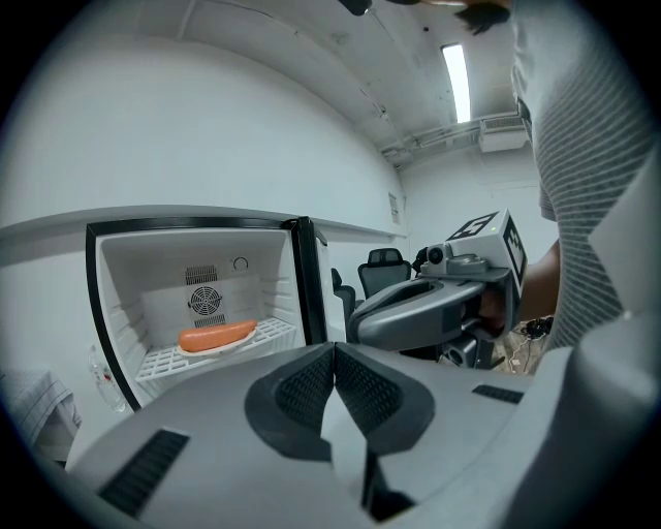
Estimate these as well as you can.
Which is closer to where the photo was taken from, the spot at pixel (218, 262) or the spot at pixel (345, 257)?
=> spot at pixel (218, 262)
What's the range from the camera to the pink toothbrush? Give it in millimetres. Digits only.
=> Not in this picture
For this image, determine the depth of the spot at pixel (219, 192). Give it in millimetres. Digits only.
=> 671
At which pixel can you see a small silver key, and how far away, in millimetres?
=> Not in frame
